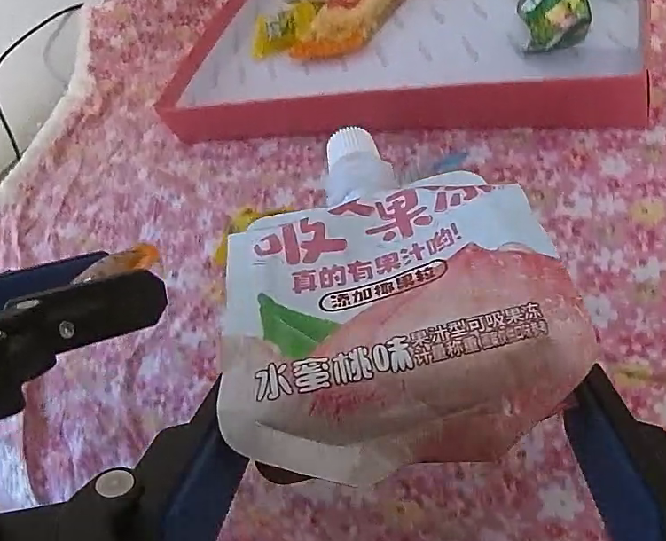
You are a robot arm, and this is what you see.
1. Which is closer to the camera if you compare the surface at (254, 138) and the peach jelly pouch at pixel (407, 337)?
A) the surface at (254, 138) B) the peach jelly pouch at pixel (407, 337)
B) the peach jelly pouch at pixel (407, 337)
2. Which is closer to the camera if you compare the surface at (55, 338) and the surface at (306, 394)?
A) the surface at (306, 394) B) the surface at (55, 338)
A) the surface at (306, 394)
3. Which is closer to the camera if you compare the surface at (237, 372) and the surface at (578, 137)?
A) the surface at (578, 137) B) the surface at (237, 372)
B) the surface at (237, 372)
